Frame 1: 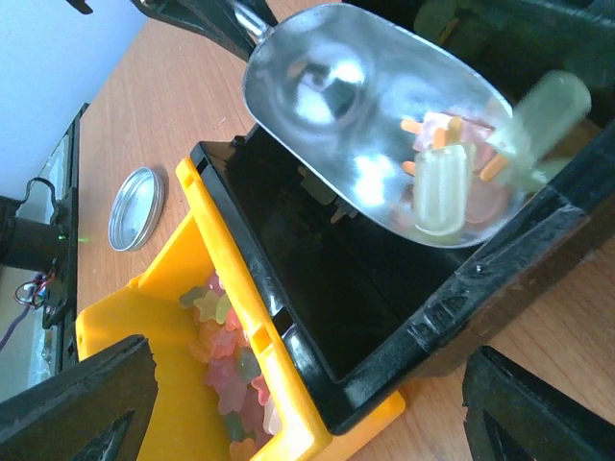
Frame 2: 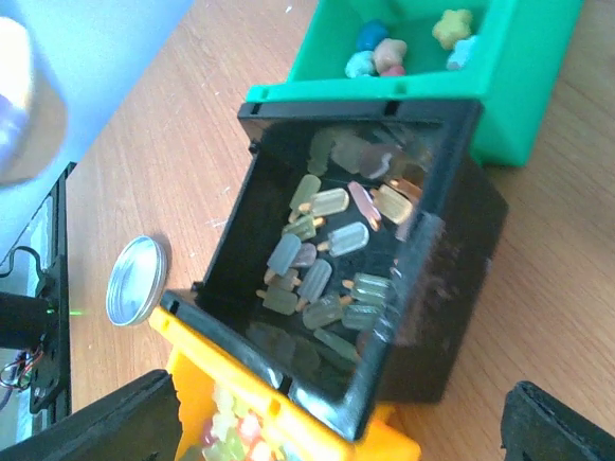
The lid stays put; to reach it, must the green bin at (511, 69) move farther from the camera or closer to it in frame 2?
Farther.
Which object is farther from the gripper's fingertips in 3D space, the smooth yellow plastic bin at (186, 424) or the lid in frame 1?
The lid.
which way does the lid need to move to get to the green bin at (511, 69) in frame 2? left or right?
Right.
